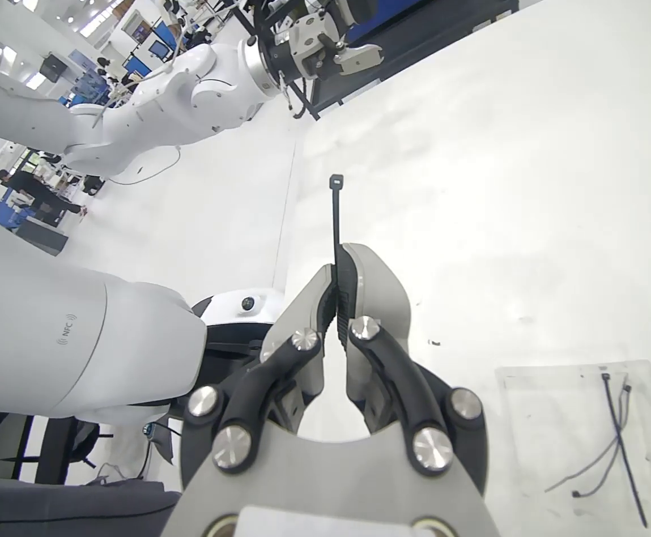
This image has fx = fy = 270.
lens-to-point at (x=622, y=216) distance = 20.9 cm
estimated depth of the point at (x=267, y=510) = 4.7 cm
range offset the point at (x=302, y=286) behind the point at (x=562, y=533) = 21.8 cm
the point at (x=221, y=116) distance from lens = 37.6 cm
depth reading for the point at (x=123, y=244) = 272.8 cm
the point at (x=541, y=291) camera range = 22.4 cm
